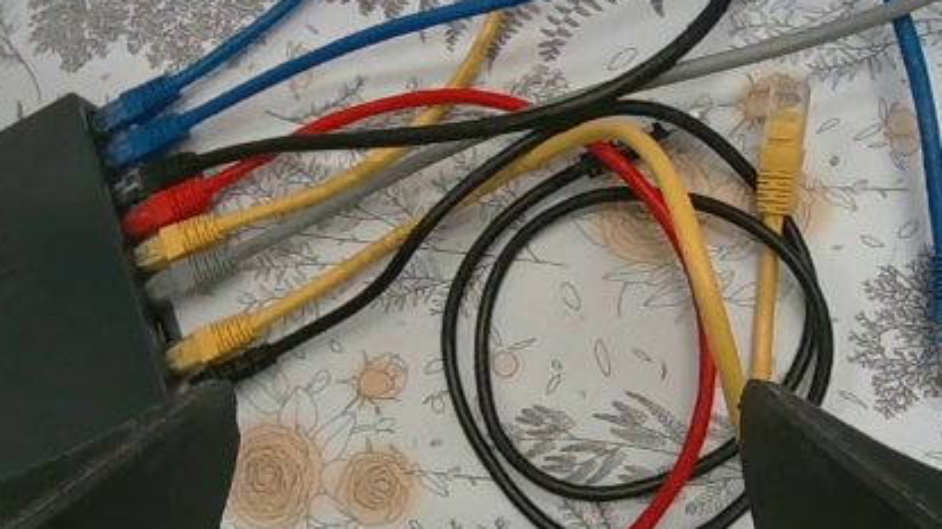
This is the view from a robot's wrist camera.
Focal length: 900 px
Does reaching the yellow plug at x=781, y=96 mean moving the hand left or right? right
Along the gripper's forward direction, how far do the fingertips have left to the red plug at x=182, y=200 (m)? 0.164
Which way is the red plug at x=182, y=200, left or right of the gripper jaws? left
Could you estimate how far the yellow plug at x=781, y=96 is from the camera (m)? 0.313
